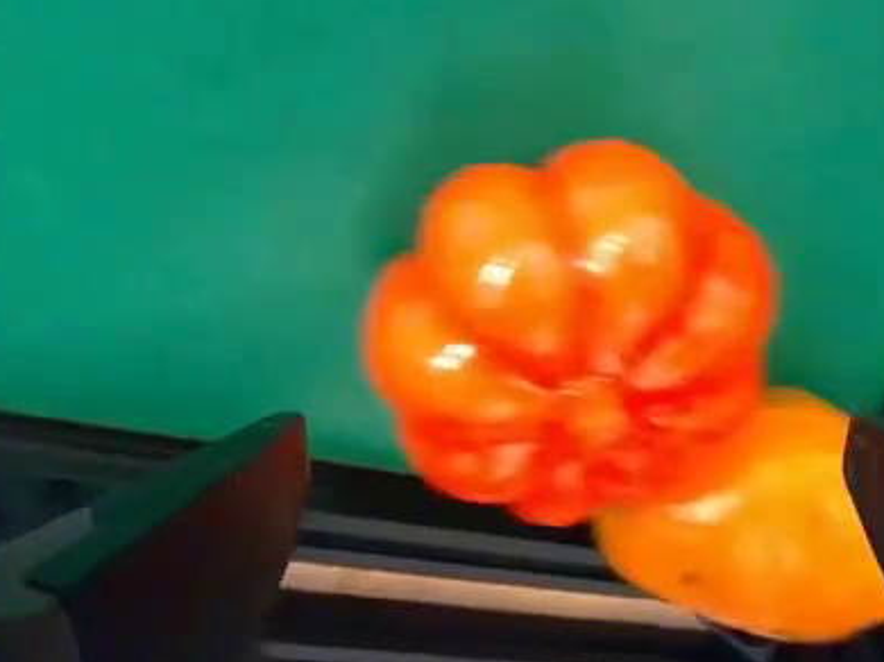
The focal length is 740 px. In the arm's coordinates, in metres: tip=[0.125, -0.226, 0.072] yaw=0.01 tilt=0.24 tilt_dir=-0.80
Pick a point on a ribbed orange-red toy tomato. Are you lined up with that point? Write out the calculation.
Ribbed orange-red toy tomato: pixel (570, 329)
Where the gripper would land: (546, 345)
Gap right in the image ≈ 0.005 m
Gap up in the image ≈ 0.002 m
Image right, in the arm's axes = (cos(yaw), sin(yaw)) = (cos(0.01), sin(0.01)) = (1.000, 0.010)
Image up, in the arm's axes = (-sin(yaw), cos(yaw)) = (-0.010, 1.000)
Move = gap right × image right + gap up × image up = 0.005 × (1.000, 0.010) + 0.002 × (-0.010, 1.000) = (0.005, 0.002) m
New position = tip + move = (0.125, -0.226) + (0.005, 0.002) = (0.130, -0.224) m
Distance to move = √(0.005² + 0.002²) = 0.005 m
Lined up (within 0.02 m)? 0.005 < 0.02, so yes
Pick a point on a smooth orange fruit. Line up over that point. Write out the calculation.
Smooth orange fruit: pixel (753, 533)
Where the gripper would land: (546, 345)
Gap right in the image ≈ 0.054 m
Gap up in the image ≈ -0.064 m
Image right, in the arm's axes = (cos(yaw), sin(yaw)) = (cos(0.01), sin(0.01)) = (1.000, 0.010)
Image up, in the arm's axes = (-sin(yaw), cos(yaw)) = (-0.010, 1.000)
Move = gap right × image right + gap up × image up = 0.054 × (1.000, 0.010) + (-0.064) × (-0.010, 1.000) = (0.055, -0.063) m
New position = tip + move = (0.125, -0.226) + (0.055, -0.063) = (0.180, -0.289) m
Distance to move = √(0.055² + (-0.063)²) = 0.084 m
Lined up before the move (within 0.02 m)? 0.084 ≥ 0.02, so no
